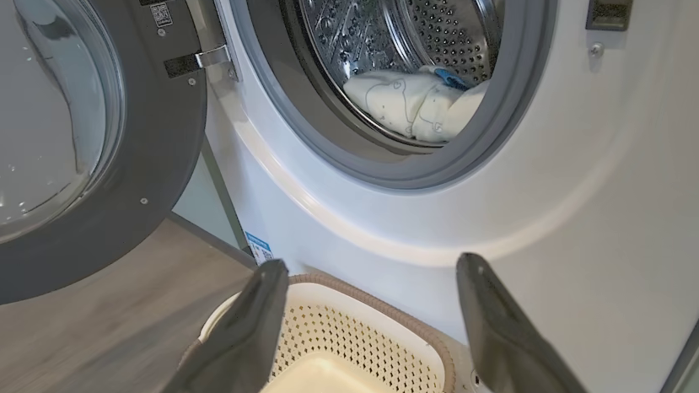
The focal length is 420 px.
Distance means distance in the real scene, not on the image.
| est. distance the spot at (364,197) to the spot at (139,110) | 0.253m |
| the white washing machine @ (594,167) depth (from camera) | 0.257m |
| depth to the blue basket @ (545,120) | no blue basket in this image |
